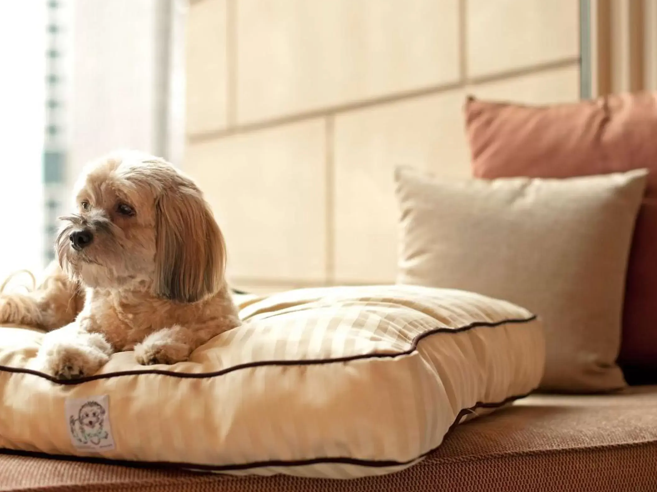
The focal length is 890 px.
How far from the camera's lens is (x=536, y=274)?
1.90 metres

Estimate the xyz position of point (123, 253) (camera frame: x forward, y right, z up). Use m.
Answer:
(1.42, -0.33, -0.01)

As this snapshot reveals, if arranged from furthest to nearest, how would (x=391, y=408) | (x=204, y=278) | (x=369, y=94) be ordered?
(x=369, y=94), (x=204, y=278), (x=391, y=408)

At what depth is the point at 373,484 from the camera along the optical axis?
4.02ft

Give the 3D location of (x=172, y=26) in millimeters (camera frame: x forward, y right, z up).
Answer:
(4016, -699, 989)

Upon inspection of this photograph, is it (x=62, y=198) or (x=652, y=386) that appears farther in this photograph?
(x=62, y=198)

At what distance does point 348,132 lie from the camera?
9.89 feet

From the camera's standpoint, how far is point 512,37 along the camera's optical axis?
2477mm

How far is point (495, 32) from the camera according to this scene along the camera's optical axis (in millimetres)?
2528

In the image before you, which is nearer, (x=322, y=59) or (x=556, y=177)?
(x=556, y=177)

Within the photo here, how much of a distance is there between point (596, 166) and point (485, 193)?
0.27 metres

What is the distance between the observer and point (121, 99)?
13.4 feet

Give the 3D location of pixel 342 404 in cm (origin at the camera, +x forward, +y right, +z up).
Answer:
(113, 2, -20)

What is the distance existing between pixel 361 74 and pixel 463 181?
995mm

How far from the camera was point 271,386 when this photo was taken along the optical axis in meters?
1.17

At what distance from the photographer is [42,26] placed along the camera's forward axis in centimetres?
381

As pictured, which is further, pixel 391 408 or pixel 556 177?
pixel 556 177

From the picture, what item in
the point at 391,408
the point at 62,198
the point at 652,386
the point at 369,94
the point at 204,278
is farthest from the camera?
the point at 62,198

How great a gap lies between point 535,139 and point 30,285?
3.95 ft

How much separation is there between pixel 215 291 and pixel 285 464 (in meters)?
0.39

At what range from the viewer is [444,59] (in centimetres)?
269

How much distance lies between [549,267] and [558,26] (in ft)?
2.61

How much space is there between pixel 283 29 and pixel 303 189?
2.03ft
